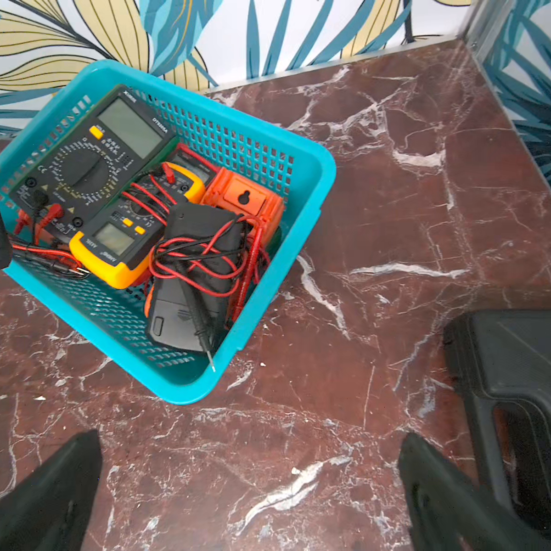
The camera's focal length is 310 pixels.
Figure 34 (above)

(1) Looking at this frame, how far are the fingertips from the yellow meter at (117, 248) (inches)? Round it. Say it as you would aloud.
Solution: ten inches
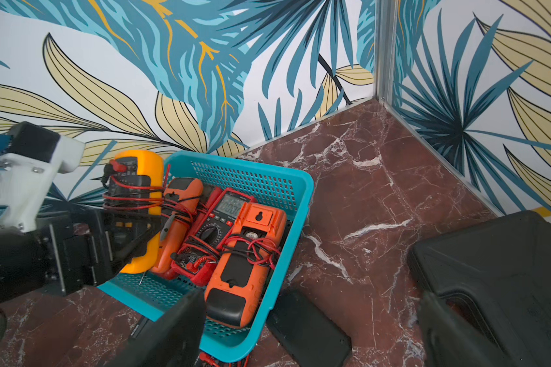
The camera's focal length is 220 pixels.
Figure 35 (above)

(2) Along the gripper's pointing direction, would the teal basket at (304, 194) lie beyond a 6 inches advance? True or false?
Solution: true
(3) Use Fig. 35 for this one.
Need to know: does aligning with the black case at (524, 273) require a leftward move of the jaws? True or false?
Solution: false
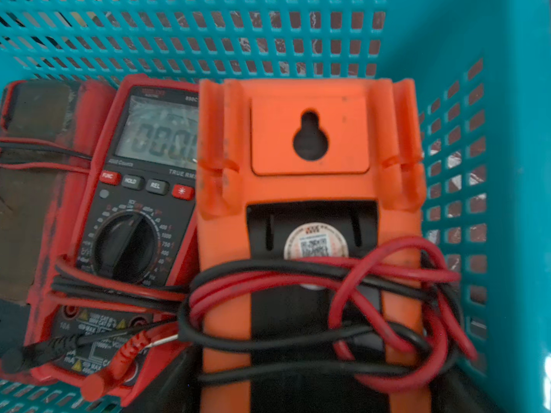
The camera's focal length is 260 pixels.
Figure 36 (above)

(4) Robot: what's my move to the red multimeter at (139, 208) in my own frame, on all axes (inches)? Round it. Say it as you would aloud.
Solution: left: four inches / up: one inch / forward: three inches
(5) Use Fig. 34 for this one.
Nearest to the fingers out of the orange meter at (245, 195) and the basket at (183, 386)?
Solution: the basket
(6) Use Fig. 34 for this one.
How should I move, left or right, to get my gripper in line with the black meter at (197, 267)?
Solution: left
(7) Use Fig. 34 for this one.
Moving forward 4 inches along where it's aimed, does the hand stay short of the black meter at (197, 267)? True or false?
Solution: true
